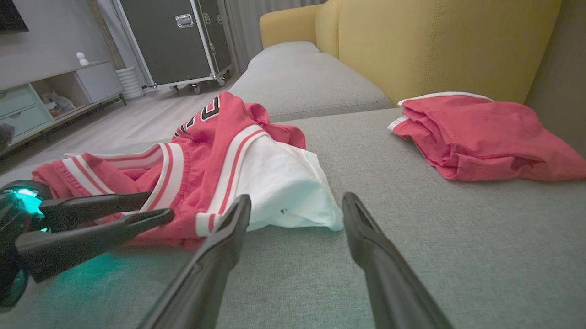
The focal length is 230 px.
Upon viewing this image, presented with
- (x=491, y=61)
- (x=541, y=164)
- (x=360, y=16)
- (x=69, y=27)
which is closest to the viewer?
(x=541, y=164)

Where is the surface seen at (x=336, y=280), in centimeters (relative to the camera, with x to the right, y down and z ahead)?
(3.2, 7.2, 16.6)

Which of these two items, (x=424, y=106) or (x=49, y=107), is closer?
(x=424, y=106)

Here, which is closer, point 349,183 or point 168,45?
point 349,183

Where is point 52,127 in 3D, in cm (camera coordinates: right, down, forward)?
(-244.1, -56.4, 217.6)

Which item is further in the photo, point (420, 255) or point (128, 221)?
point (420, 255)

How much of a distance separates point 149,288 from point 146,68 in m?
2.91

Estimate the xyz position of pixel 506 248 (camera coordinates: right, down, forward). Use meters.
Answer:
(0.164, 0.051, 0.167)

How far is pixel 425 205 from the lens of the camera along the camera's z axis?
210 millimetres

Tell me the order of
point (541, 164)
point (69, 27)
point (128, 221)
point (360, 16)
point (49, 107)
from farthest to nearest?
point (69, 27) → point (49, 107) → point (360, 16) → point (541, 164) → point (128, 221)

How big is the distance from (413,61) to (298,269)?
0.61 metres

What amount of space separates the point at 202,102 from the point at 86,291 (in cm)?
233.5

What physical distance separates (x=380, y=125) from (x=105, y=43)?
11.914 ft

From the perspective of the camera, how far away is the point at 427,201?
0.701 feet

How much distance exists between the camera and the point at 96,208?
0.17m

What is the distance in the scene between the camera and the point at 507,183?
8.74 inches

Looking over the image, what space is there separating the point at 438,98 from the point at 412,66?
325mm

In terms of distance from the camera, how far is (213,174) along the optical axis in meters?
0.19

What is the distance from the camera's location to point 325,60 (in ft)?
3.61

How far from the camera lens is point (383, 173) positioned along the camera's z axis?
253 mm

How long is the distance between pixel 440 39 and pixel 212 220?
61.1cm

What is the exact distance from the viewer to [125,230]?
0.15m

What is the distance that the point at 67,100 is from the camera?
2.10 metres
